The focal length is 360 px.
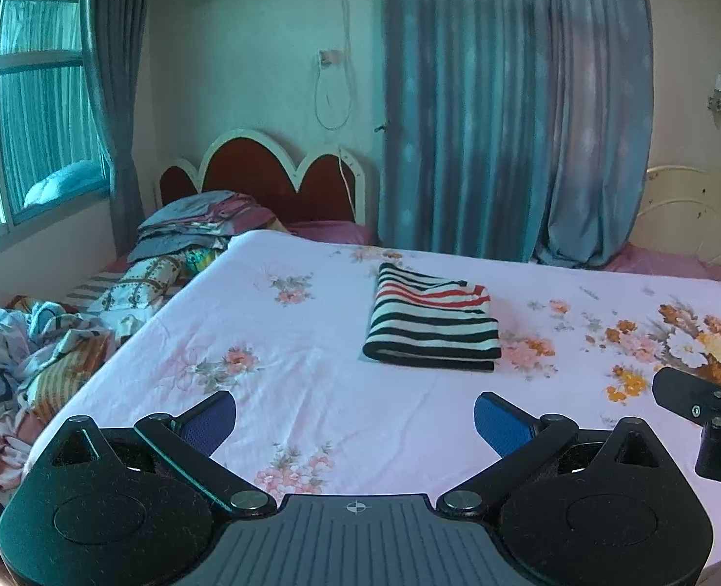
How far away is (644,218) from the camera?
1599mm

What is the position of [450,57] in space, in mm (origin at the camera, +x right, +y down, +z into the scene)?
(443, -1163, 1482)

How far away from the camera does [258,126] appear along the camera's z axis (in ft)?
6.093

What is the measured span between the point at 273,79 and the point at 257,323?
168.1 centimetres

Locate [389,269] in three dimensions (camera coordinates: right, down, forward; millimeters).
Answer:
(64, -51, 797)

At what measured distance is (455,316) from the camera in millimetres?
631

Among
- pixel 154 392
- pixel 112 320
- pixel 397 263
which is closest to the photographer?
pixel 154 392

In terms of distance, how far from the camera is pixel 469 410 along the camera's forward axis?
0.482 metres

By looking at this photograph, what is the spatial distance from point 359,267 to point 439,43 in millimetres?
1384

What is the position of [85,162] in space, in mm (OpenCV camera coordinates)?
(-1744, -849, 1707)

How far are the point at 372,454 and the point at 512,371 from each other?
0.284 meters

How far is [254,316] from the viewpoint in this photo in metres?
0.660

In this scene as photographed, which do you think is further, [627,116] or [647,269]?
[647,269]

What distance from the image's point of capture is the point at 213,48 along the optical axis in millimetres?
1682

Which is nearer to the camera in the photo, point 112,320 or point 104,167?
point 112,320

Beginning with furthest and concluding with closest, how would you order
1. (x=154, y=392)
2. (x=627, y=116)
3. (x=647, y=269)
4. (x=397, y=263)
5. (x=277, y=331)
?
(x=647, y=269) > (x=627, y=116) > (x=397, y=263) > (x=277, y=331) > (x=154, y=392)

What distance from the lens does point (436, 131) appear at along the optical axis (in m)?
1.678

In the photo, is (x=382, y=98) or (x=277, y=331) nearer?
(x=277, y=331)

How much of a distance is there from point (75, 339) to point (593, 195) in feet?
7.356

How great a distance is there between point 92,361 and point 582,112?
7.324 ft

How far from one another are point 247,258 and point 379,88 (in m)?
1.269

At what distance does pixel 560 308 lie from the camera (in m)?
0.707

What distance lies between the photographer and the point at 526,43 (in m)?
1.353
